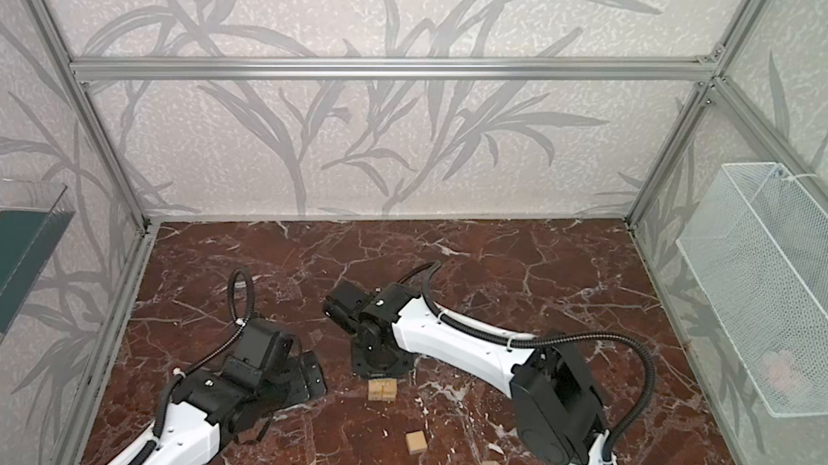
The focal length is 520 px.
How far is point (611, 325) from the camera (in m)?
1.057
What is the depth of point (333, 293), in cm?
76.7
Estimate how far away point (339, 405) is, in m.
0.944
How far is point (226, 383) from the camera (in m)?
0.600
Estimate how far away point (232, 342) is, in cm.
64.5
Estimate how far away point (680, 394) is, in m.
0.960
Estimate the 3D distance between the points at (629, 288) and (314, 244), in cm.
69.7
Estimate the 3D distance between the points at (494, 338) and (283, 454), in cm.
47.6
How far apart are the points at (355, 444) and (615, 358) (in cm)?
53.0
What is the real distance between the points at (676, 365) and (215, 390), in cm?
87.6
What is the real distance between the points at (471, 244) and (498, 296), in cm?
15.4
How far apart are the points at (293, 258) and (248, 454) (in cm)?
44.6
